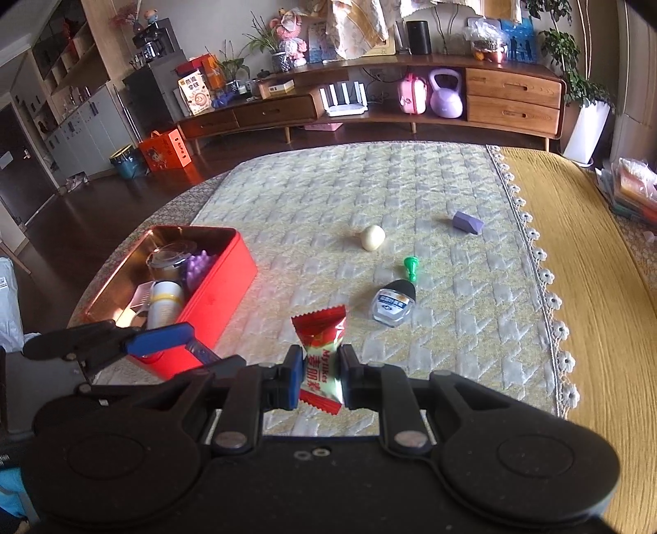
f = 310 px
- Depth reading at the quilted mat seen at (410, 197)?
[A] 0.41 metres
[B] 0.16 metres
[C] 0.66 metres
[D] 0.26 metres
- A
- How far are the red candy wrapper seen at (322, 362) and the quilted mat seen at (410, 197) from each other?
[A] 0.08 metres
[B] 0.16 metres
[C] 0.34 metres
- C
- Which of these two is further from the camera: the spot at pixel (531, 197), the red candy wrapper seen at (322, 362)?
[A] the red candy wrapper seen at (322, 362)
[B] the spot at pixel (531, 197)
- B
- Find out if the spot at pixel (518, 247) is farther than 0.2 metres from the camera
[A] No
[B] Yes
- B
- Assess if the spot at pixel (534, 138) is at a larger distance from the camera than the spot at pixel (305, 78).
[A] Yes
[B] No
- B
- the depth at the spot at pixel (263, 159)?
[A] 0.19 metres
[B] 0.33 metres
[C] 0.11 metres
[D] 0.57 metres
- D
- For this image, determine the depth of the spot at pixel (177, 245).
[A] 0.59 metres
[B] 0.90 metres
[C] 0.39 metres
- C
